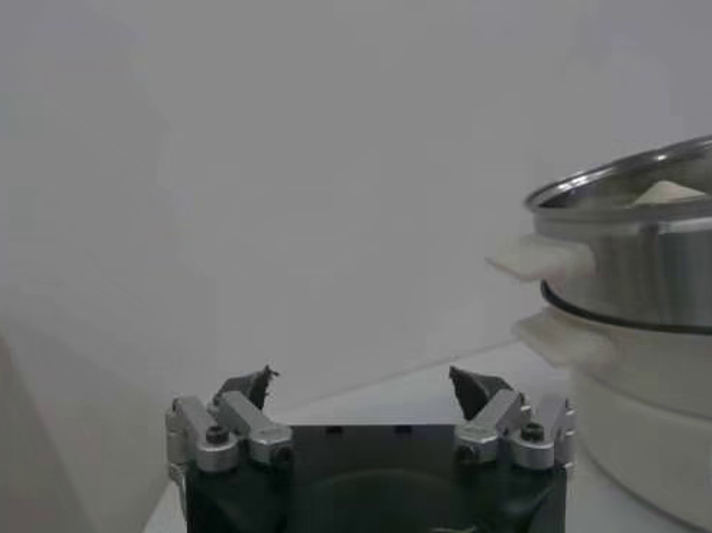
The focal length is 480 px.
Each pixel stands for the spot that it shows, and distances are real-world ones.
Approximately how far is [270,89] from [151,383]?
42.5 centimetres

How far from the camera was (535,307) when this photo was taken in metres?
0.664

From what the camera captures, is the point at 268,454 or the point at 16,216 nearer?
the point at 268,454

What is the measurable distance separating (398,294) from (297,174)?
206 mm

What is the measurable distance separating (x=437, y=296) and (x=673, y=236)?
40.2 cm

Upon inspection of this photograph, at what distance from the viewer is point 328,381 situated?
0.663 meters

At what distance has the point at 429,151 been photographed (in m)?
0.610

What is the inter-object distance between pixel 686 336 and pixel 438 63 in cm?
43.9

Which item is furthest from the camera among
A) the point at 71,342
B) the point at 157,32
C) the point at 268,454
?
the point at 71,342

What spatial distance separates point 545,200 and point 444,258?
24.8 cm

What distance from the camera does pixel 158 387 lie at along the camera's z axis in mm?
652

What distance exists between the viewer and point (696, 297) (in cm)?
25.9

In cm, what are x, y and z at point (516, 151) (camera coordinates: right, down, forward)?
(20.5, -14.7, 61.8)

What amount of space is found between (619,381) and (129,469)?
0.656 meters

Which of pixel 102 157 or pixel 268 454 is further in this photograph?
pixel 102 157

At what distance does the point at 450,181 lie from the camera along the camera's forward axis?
620mm

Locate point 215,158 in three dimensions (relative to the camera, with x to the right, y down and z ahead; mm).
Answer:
(-177, -135, 591)

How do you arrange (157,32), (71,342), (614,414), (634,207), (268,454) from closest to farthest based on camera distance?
(268,454) < (634,207) < (614,414) < (157,32) < (71,342)

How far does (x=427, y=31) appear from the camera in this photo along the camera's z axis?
0.578m

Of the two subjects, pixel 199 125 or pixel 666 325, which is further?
pixel 199 125

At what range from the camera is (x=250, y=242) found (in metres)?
0.617

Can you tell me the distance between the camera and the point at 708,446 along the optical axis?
11.00 inches

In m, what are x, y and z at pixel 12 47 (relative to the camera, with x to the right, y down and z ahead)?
(-0.410, -0.262, 0.546)
